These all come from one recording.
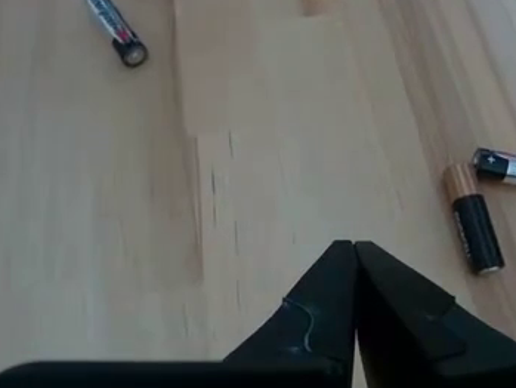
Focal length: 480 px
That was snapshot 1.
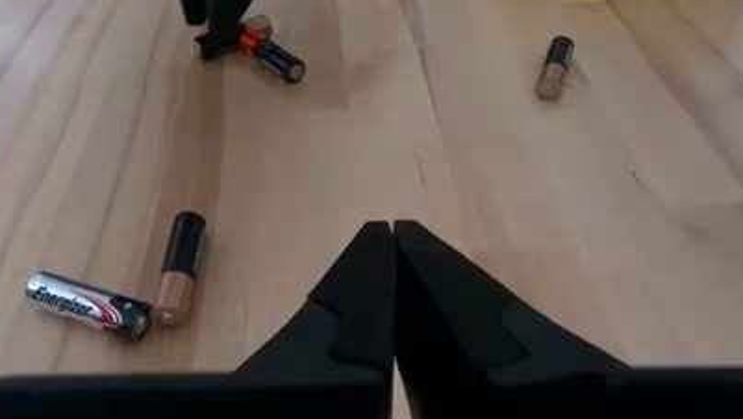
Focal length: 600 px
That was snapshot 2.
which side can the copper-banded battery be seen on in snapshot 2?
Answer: Left
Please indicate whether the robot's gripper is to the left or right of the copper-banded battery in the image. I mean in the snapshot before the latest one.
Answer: Left
